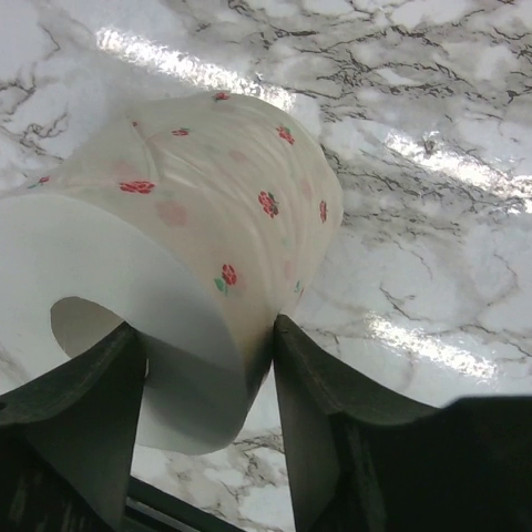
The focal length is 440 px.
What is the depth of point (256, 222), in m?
0.140
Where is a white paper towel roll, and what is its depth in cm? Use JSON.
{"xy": [185, 226], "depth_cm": 11.8}
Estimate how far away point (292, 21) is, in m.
0.218
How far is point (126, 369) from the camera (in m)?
0.113
